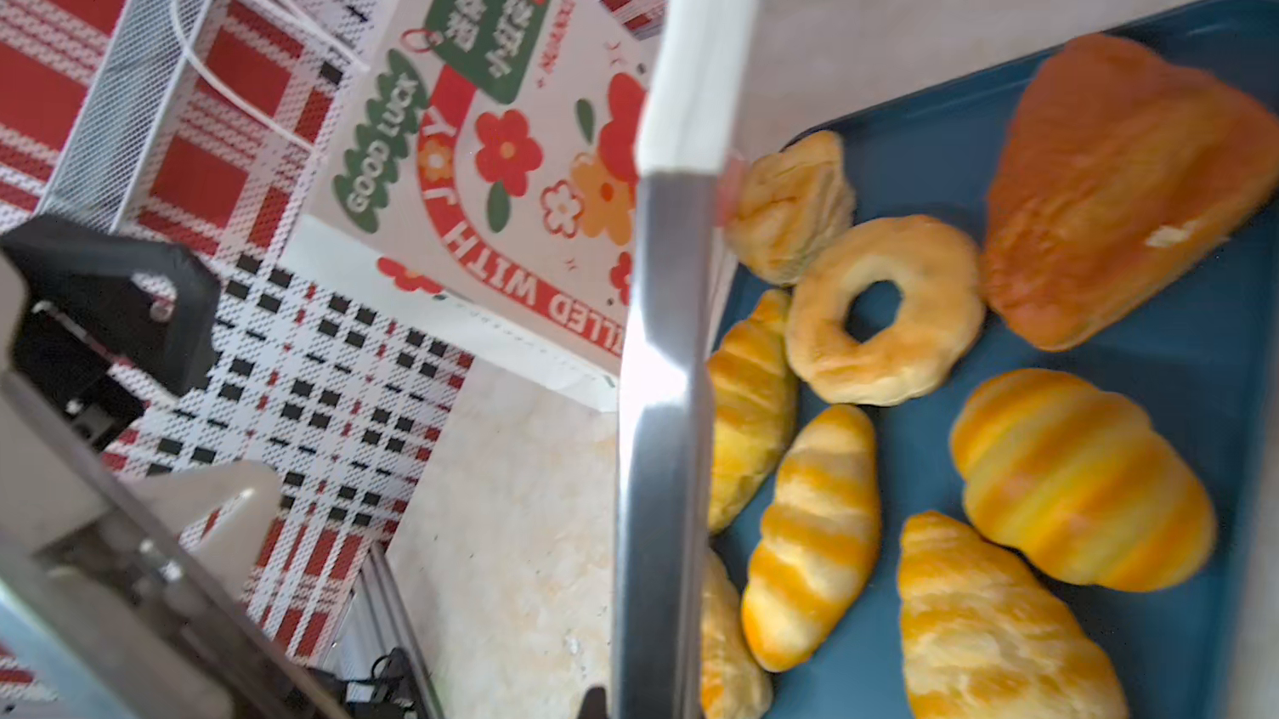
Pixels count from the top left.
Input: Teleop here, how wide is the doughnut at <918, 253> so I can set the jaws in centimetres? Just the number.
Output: 9.8
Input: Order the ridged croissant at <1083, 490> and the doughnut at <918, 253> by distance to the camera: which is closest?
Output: ridged croissant
